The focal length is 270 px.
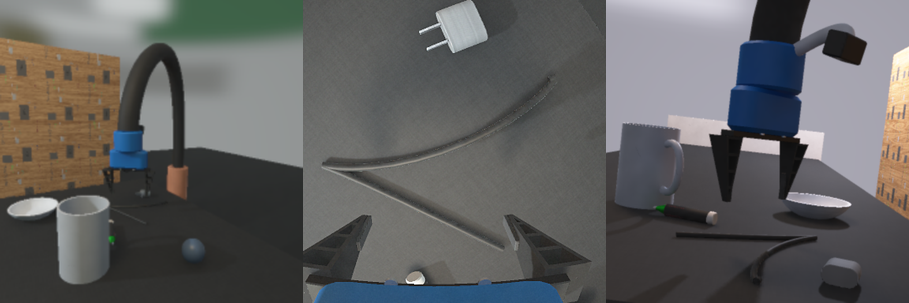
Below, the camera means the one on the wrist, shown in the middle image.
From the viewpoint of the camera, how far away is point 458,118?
193 millimetres

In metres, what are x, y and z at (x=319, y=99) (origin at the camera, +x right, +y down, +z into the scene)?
(-0.101, -0.038, 0.180)

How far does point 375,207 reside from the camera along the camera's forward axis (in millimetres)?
205

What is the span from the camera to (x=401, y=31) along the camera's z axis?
174mm

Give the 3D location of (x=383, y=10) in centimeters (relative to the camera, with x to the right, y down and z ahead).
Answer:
(-5.0, -10.1, 16.9)

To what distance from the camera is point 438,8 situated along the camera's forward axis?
172mm

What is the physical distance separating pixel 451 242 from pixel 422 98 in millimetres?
120

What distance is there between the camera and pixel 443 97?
18.8 centimetres

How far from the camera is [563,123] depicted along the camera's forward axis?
0.656 feet

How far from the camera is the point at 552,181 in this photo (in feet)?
0.694

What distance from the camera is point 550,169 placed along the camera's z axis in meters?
0.209

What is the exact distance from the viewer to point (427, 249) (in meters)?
0.218

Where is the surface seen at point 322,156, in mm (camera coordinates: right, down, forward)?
(-102, 4, 191)
